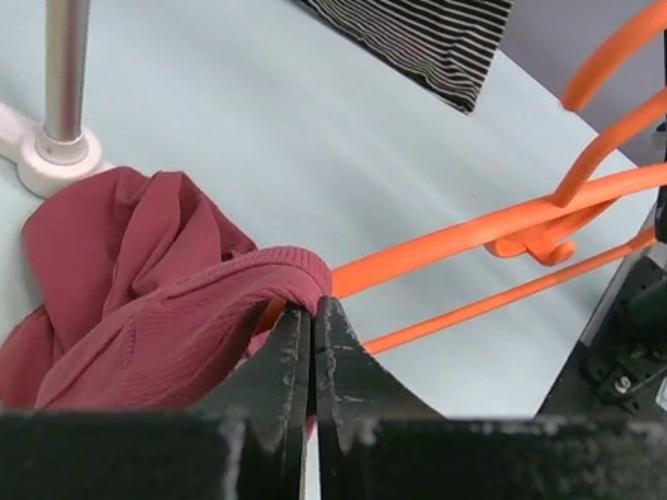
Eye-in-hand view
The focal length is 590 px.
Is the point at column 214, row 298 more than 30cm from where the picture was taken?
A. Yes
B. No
B.
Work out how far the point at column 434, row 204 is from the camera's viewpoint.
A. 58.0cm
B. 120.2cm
A.
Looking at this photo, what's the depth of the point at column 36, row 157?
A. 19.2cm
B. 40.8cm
B.
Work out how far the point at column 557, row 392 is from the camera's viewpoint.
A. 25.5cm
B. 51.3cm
B.
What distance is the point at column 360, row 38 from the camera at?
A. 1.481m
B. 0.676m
B.
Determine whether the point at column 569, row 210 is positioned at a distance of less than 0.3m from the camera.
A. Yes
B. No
A.
